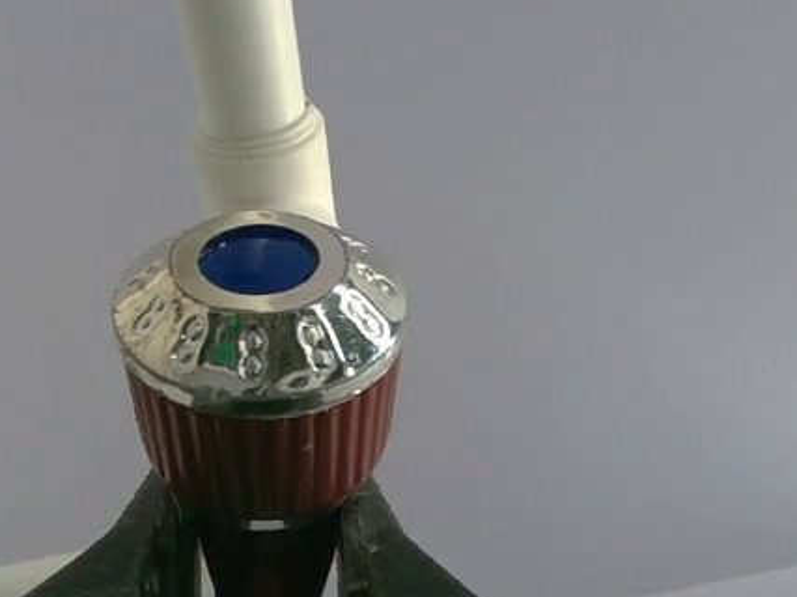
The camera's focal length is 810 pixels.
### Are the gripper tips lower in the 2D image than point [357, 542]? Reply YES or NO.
NO

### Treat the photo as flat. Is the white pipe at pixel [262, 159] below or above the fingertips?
above

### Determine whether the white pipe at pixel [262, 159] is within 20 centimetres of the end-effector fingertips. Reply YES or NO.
YES

